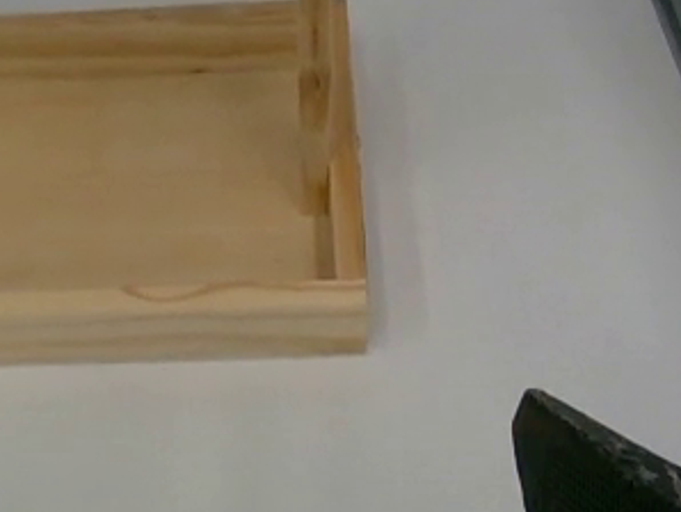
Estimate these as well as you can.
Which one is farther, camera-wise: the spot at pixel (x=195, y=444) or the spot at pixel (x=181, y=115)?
Probably the spot at pixel (x=181, y=115).
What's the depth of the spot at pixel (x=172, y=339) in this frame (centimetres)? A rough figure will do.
Roughly 47 centimeters from the viewpoint.
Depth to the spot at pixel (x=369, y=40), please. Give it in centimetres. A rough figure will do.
Depth: 64 centimeters.
